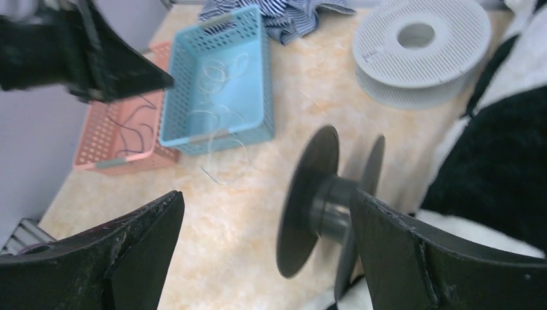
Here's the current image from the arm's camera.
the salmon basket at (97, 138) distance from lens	63.7 cm.
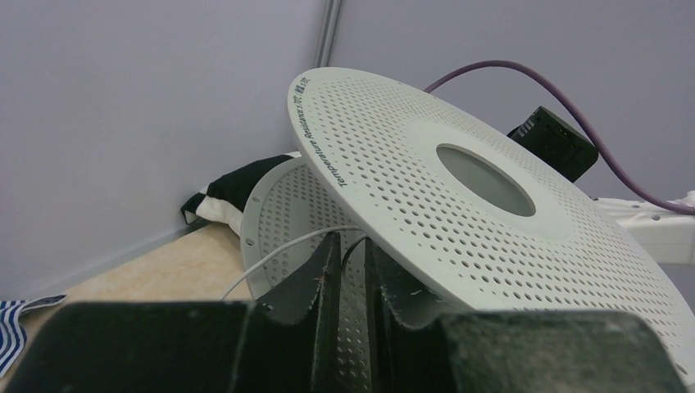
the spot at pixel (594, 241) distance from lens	16.0 cm.
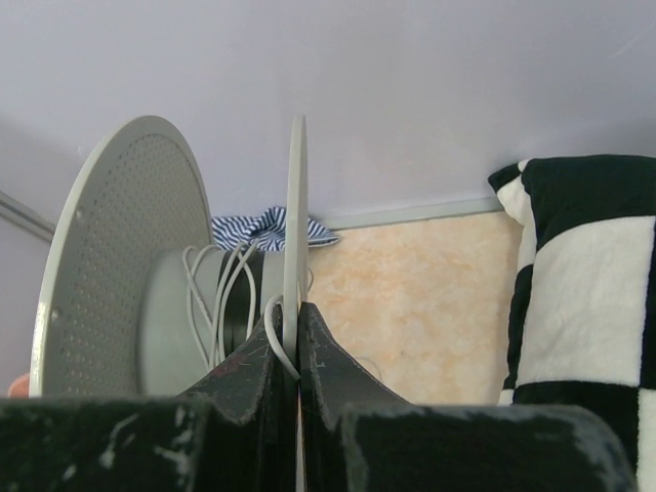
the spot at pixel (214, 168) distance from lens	68.4 cm.
